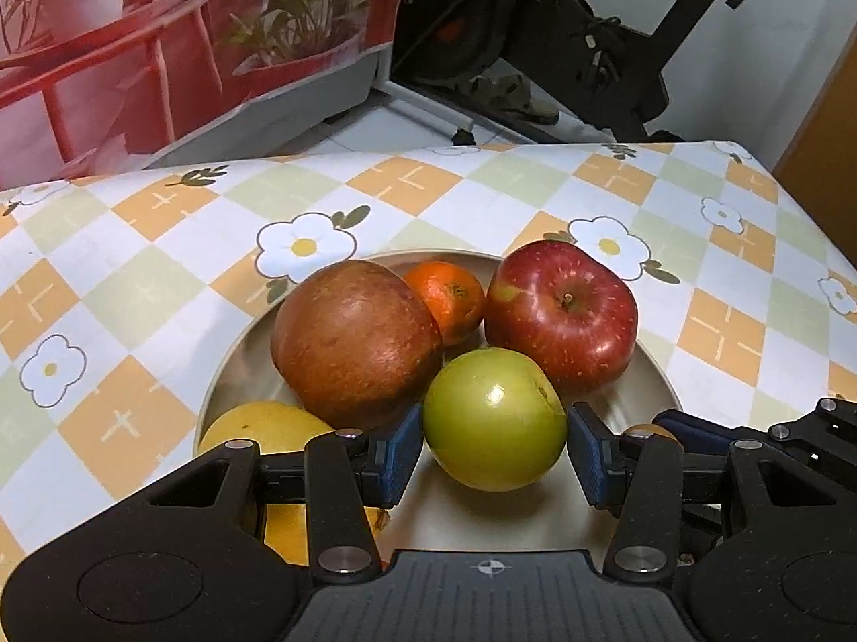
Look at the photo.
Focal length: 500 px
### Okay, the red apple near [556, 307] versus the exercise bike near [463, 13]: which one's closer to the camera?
the red apple

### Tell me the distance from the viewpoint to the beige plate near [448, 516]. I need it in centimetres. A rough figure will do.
18 cm

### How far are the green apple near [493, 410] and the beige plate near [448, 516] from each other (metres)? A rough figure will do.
0.07 m

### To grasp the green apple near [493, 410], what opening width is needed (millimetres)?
40 mm

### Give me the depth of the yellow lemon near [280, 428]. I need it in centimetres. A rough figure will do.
14 cm

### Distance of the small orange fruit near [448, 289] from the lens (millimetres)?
210 mm

